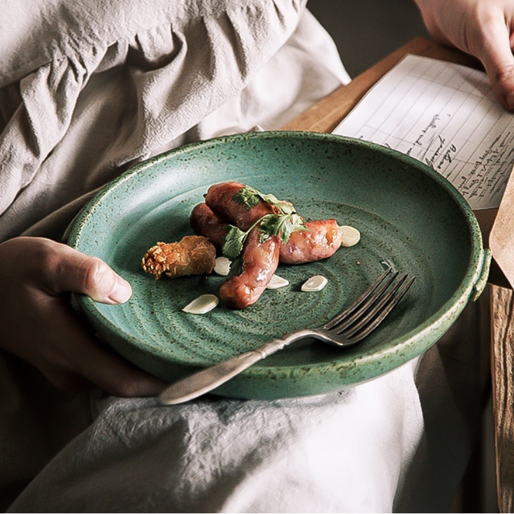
Can you tell how far the parsley sprig is from the camera? I need it in m.
=> 0.681 metres
How much distance separates the camera from the sliced garlic at [202, 304]? I need it in m.
=> 0.681 metres
So which is further, the surface at [76, 136] or the surface at [324, 430]?
=> The surface at [76, 136]
I want to know how far the metal fork at [326, 333] is from the sliced garlic at [202, 304]. I need it in m.
=> 0.090 metres
Quick one: depth of the metal fork? I need it in m.
=> 0.636 metres
